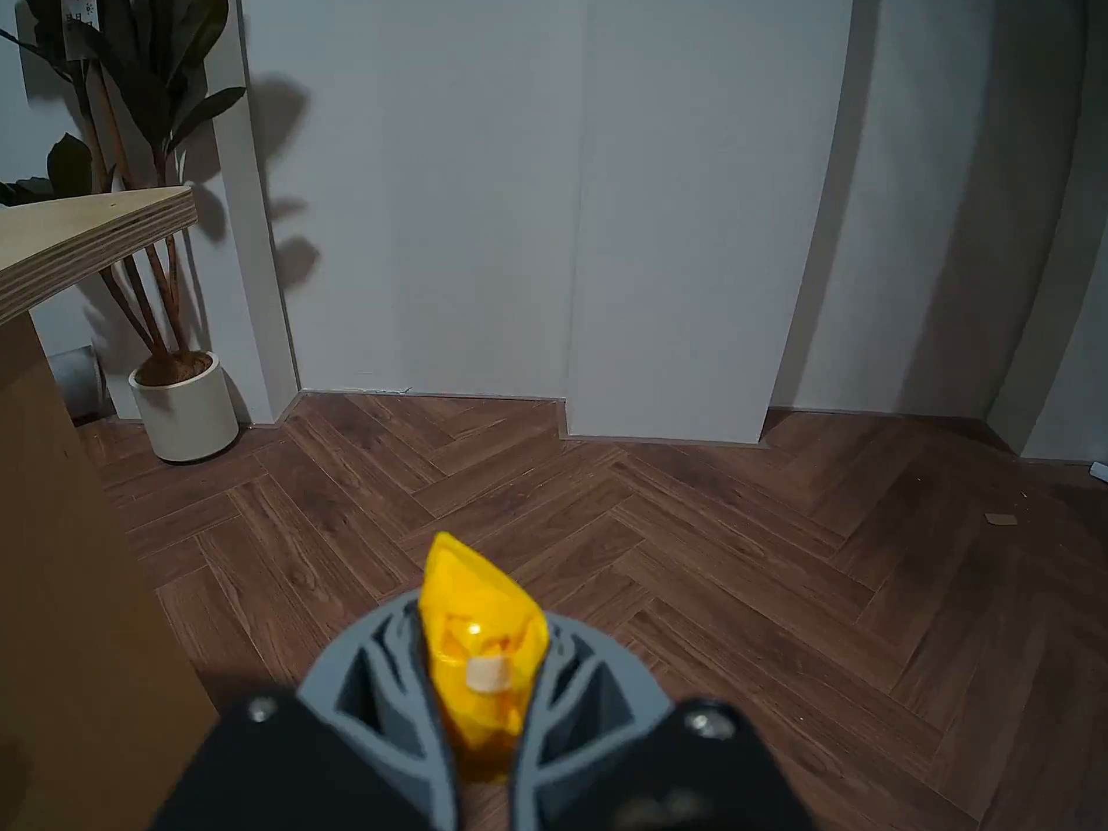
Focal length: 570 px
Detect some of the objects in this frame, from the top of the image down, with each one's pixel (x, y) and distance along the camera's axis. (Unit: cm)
1. small white object: [194, 418]; 131.5 cm
2. small white object: [485, 675]; 8.7 cm

